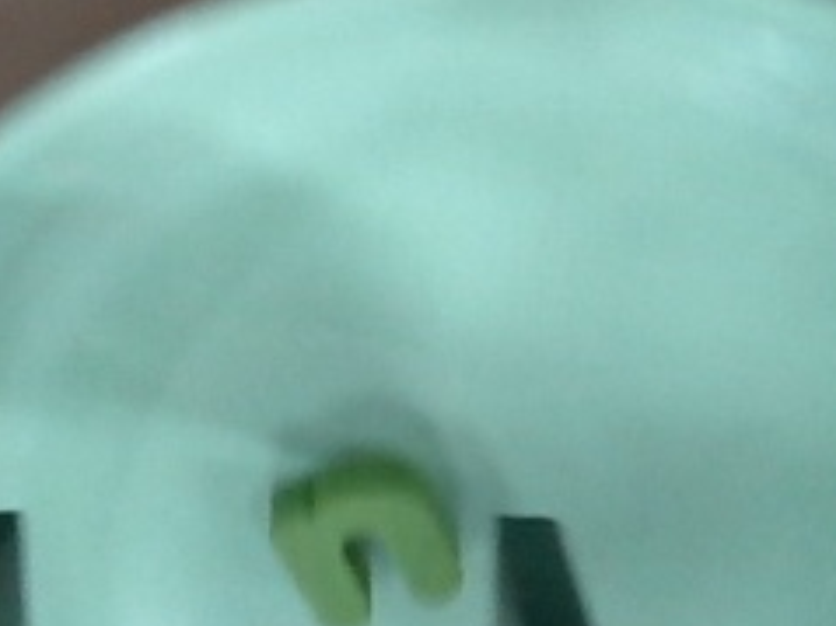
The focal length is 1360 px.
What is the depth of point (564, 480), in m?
0.20
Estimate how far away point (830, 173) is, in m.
0.17
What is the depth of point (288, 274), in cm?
18.1
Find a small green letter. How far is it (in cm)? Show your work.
Position in the image: (362, 536)
Endpoints: (284, 568), (445, 510)
Span in pixels = √((445 - 284)² + (568 - 510)²) = 171 px
Real span ≈ 2.4 cm
Distance = focal length × real span / span in pixels = 1360 × 2.4 / 171 = 19.1 cm
